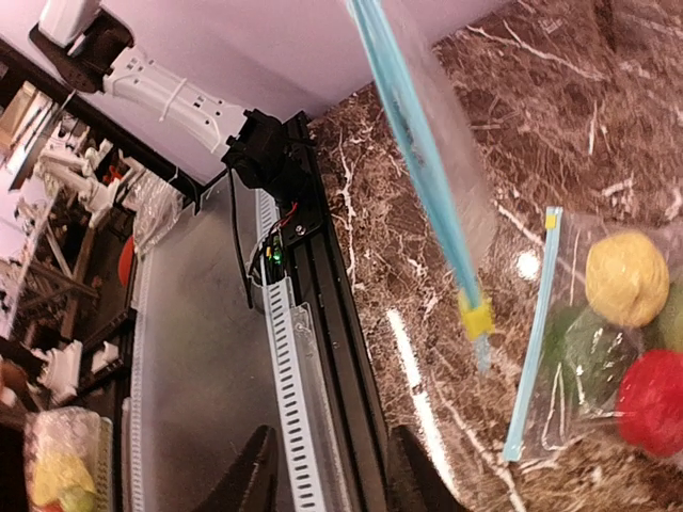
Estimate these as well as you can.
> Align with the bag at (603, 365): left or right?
Pretty sure it's right.
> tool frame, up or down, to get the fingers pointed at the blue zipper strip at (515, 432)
You'd move down.
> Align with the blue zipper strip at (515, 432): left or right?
Pretty sure it's right.
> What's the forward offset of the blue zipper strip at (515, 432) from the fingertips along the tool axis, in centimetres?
Something like 9.0 cm.
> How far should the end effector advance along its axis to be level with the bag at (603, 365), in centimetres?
About 8.4 cm, forward only.
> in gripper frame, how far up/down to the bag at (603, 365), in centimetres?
Move 6.5 cm down.
